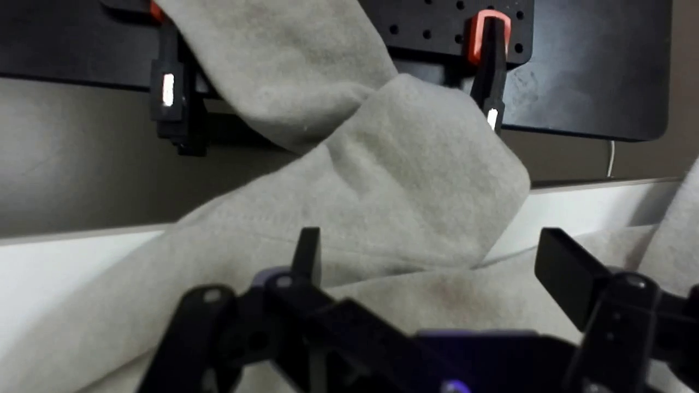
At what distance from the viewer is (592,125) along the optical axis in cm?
34.1

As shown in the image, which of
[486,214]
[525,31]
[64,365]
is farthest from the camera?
[525,31]

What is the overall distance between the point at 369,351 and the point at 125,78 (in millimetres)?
250

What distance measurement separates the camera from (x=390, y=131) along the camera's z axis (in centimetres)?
22.1

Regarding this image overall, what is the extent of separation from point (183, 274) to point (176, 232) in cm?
2.2

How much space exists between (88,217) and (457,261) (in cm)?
101.1

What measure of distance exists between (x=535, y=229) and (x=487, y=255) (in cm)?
4.0

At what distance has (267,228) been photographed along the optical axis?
20.8 centimetres

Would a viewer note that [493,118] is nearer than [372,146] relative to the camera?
No

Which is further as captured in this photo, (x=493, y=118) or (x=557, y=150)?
(x=557, y=150)

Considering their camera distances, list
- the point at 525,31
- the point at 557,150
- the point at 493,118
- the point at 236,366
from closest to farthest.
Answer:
the point at 236,366, the point at 493,118, the point at 525,31, the point at 557,150

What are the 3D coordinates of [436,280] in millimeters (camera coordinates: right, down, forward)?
(45, 45, 217)

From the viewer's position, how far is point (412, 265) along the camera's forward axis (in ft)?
0.721

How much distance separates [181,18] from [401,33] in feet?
0.474

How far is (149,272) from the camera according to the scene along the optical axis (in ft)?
0.619

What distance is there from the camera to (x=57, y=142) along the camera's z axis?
3.081 ft

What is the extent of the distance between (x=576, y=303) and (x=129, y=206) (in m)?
1.051

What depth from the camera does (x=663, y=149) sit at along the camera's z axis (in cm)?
141.9

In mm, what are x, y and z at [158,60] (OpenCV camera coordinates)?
(-105, -75, 218)

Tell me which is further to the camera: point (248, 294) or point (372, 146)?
point (372, 146)

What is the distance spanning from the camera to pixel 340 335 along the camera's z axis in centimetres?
8.6

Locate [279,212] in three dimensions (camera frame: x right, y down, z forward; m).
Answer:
(-0.038, 0.008, 0.209)

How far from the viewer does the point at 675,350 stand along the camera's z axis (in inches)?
4.48
